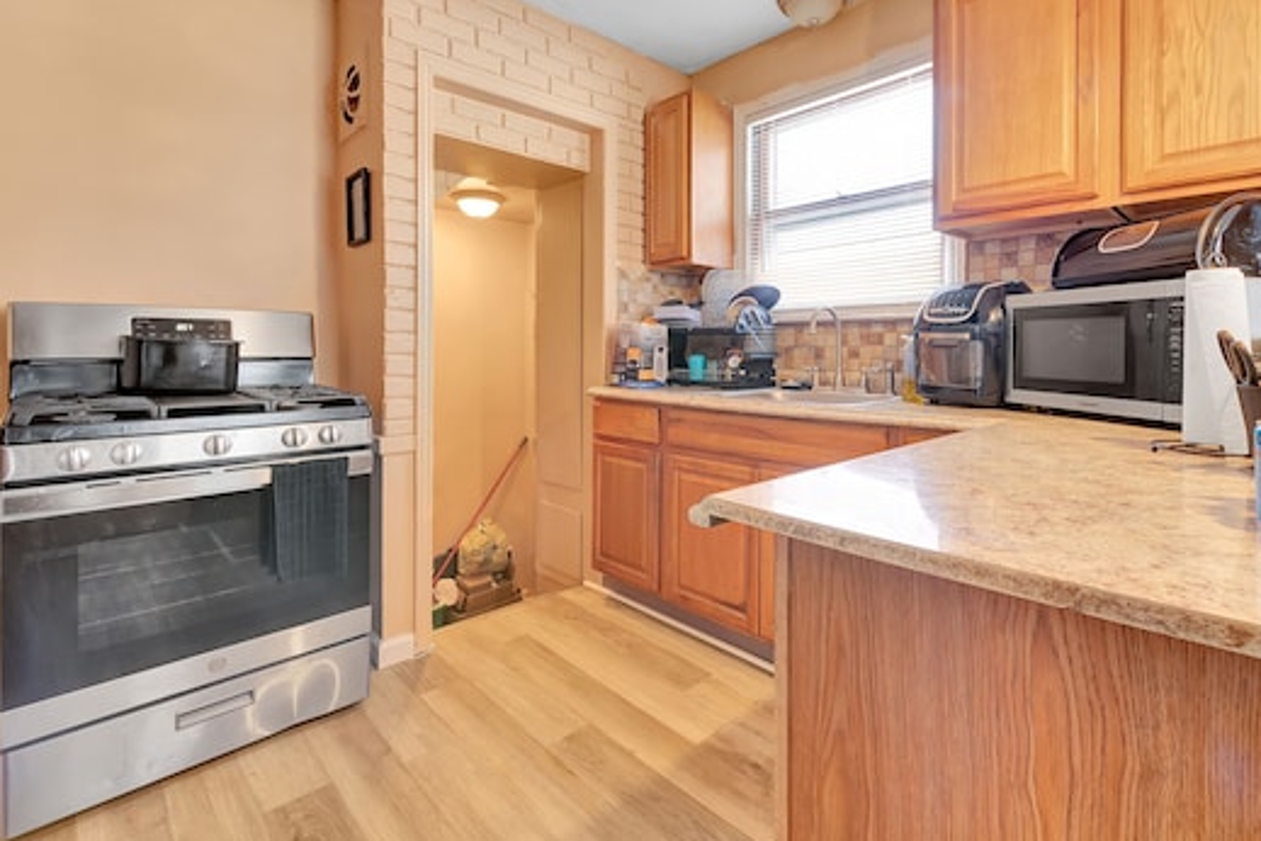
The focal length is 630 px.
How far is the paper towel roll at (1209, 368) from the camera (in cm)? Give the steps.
Edge pixels: (1218, 268), (1215, 447)
Actual span ~ 30.9 cm
Span in the image = sqrt((1218 - 1215)**2 + (447 - 268)**2) = 179 px
Distance = focal length * actual span / span in the image = 630 * 30.9 / 179 = 108.8 cm
